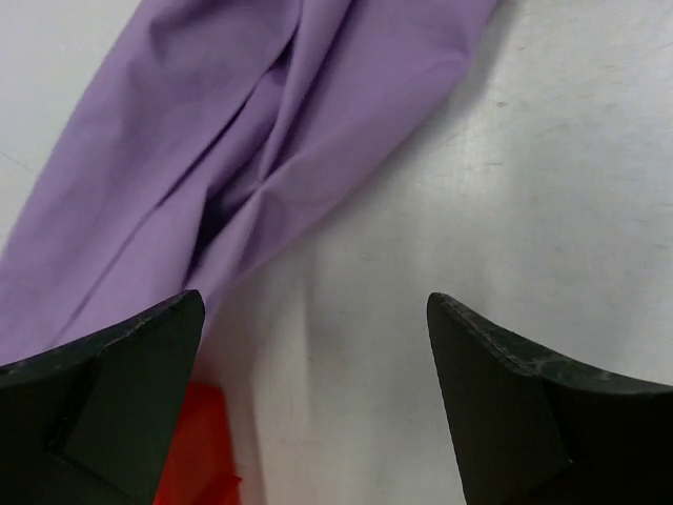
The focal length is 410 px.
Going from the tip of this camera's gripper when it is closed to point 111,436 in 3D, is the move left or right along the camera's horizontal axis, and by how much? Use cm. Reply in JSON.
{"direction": "left", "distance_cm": 4.3}

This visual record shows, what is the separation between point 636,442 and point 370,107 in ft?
0.481

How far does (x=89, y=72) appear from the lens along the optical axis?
0.832 ft

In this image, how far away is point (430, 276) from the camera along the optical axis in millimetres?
194

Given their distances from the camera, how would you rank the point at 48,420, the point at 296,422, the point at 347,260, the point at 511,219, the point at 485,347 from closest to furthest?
the point at 48,420 → the point at 485,347 → the point at 511,219 → the point at 347,260 → the point at 296,422

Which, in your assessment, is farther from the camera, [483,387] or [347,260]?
[347,260]

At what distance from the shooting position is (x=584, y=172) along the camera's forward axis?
0.160 metres

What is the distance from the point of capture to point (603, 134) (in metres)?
0.155

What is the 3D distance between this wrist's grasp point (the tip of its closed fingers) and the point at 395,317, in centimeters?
6.9

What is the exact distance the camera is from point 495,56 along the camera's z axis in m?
0.164

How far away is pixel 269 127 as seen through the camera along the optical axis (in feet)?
0.628

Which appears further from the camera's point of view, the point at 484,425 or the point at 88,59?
the point at 88,59

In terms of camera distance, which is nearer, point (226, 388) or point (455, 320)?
point (455, 320)

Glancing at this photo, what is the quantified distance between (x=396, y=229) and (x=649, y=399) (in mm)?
153

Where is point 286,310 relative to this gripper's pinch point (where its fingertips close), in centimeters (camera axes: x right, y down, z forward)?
(-1.8, 1.4, 8.2)

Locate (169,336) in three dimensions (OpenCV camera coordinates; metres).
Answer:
(-0.047, 0.024, 0.122)

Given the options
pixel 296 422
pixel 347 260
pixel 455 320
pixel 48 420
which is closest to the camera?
pixel 48 420

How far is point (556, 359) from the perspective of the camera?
0.086 m

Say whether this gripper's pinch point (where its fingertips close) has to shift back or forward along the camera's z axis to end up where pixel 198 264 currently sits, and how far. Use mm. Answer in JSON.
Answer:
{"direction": "forward", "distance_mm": 41}

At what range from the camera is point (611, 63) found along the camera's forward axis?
0.491 feet

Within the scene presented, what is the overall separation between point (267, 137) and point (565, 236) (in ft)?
0.447

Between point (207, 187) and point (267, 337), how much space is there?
9.6cm

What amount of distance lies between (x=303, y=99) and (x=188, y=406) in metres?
0.178

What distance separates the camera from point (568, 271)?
0.170 meters

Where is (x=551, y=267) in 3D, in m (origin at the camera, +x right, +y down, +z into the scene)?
(0.093, 0.005, 0.172)

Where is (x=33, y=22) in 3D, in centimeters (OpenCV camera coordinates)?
(-19.1, -15.1, 26.4)

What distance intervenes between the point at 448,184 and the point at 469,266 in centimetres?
3.8
